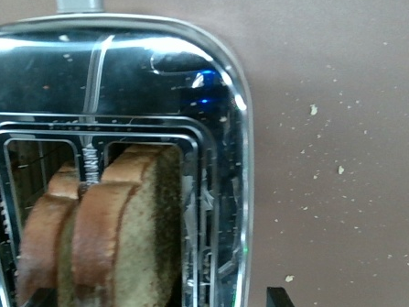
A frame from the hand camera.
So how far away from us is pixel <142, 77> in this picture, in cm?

15.2 centimetres

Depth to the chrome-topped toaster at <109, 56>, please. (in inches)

5.9 inches

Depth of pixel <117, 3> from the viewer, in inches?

12.4 inches

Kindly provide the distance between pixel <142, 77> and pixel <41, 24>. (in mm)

51 millimetres

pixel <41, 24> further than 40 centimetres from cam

nope

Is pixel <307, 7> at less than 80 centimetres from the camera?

yep

